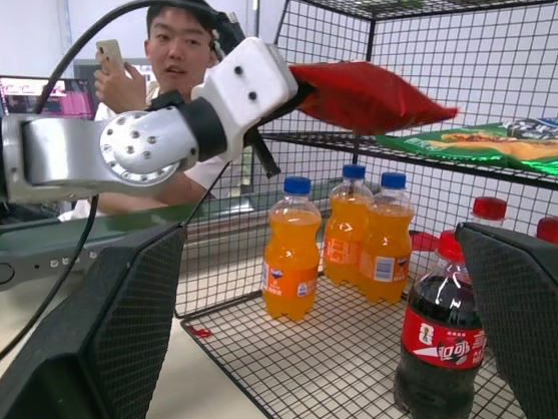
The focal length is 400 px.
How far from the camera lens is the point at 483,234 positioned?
0.092m

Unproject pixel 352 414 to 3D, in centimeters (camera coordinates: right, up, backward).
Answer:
(6.0, -16.8, -32.0)

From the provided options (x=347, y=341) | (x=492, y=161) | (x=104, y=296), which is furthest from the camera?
(x=347, y=341)

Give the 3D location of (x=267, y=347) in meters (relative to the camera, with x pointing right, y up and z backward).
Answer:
(-0.011, -0.143, -0.408)

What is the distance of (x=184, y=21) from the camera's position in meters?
0.848

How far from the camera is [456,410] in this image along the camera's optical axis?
11.98 inches

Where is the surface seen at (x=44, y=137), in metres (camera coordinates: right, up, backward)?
(-0.150, 0.046, -0.252)

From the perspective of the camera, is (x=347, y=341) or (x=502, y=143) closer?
(x=502, y=143)

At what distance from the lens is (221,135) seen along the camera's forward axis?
28.6cm

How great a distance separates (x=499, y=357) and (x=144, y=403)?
0.073 meters

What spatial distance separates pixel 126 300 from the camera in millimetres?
67

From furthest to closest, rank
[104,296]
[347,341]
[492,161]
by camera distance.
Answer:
[347,341]
[492,161]
[104,296]

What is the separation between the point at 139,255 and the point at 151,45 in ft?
3.001

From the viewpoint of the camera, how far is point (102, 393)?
6.1cm

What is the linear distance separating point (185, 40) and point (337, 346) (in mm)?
726

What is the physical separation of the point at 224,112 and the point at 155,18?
0.709 meters

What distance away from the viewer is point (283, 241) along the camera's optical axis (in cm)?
44.6

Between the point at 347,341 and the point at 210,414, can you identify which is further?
the point at 347,341

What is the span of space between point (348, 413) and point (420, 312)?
10.3cm

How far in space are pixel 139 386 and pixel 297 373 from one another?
1.073 ft

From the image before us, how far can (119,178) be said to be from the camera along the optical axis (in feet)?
0.871

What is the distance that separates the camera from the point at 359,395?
0.342 meters

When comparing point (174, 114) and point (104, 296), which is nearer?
point (104, 296)
